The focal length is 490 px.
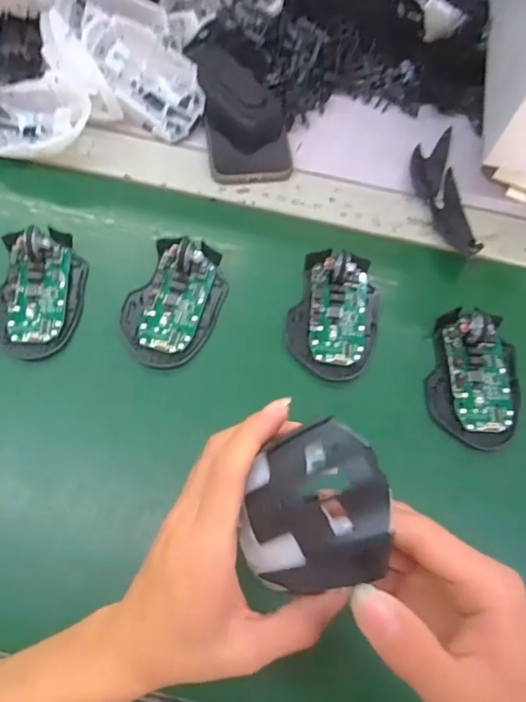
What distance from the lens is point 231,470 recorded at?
225mm

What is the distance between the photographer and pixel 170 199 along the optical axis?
503mm

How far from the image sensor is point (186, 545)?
222 millimetres

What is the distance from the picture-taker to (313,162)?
19.80 inches

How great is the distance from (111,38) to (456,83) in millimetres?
338

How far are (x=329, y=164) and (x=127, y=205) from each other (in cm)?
20.1

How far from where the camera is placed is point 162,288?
41.5cm

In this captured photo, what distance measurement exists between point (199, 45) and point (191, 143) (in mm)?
96

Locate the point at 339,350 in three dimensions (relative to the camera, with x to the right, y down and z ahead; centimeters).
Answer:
(6.0, 0.3, 40.8)

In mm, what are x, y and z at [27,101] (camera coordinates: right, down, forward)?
(-220, -226, 471)

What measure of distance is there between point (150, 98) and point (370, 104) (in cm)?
22.2

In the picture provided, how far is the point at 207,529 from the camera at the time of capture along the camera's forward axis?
0.720 ft

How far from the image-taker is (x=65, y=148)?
0.455m

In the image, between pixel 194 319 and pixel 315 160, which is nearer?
pixel 194 319

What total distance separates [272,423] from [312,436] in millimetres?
25

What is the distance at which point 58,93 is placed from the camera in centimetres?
45.7

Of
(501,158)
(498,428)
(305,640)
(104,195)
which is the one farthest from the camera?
(104,195)

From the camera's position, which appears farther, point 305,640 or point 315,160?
point 315,160

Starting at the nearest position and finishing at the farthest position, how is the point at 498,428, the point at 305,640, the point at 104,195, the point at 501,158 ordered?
1. the point at 305,640
2. the point at 498,428
3. the point at 501,158
4. the point at 104,195

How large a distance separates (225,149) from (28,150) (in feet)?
0.581

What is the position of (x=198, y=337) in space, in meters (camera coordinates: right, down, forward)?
(-0.055, -0.008, 0.408)

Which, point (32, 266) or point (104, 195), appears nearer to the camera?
point (32, 266)

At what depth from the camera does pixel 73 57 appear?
447mm
